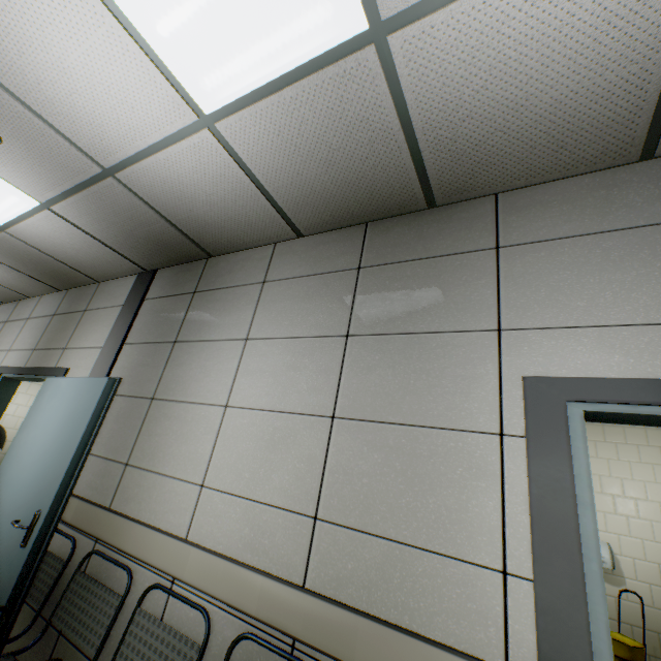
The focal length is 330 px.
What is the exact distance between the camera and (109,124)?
76.4 inches

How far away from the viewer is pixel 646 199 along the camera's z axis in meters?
1.53

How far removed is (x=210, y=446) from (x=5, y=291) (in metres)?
5.21

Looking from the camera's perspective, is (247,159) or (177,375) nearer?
(247,159)

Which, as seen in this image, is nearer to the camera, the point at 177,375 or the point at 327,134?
the point at 327,134

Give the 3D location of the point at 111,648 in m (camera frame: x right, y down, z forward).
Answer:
(-1.21, 1.75, 1.82)

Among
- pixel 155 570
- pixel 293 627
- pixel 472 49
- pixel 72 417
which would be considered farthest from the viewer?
pixel 72 417

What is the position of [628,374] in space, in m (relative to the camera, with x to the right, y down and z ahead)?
(1.16, 0.17, 1.28)

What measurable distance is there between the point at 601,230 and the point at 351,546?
6.12 feet

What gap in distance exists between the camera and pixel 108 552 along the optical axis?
6.99 ft

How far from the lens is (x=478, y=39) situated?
1.29 metres

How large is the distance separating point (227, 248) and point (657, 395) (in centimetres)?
285

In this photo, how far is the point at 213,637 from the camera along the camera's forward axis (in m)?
1.59

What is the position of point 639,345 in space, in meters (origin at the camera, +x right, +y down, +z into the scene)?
(1.22, 0.06, 1.30)

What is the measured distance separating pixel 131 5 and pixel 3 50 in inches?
33.2

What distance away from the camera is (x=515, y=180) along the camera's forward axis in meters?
1.81

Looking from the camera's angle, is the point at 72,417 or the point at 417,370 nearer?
the point at 417,370

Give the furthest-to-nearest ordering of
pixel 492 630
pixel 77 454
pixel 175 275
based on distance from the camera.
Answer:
pixel 175 275 → pixel 77 454 → pixel 492 630

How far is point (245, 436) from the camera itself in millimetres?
2020

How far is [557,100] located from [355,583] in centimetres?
224

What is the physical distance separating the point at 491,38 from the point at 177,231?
2471 millimetres

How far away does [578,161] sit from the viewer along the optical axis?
5.42 ft

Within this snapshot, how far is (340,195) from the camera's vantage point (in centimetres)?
212
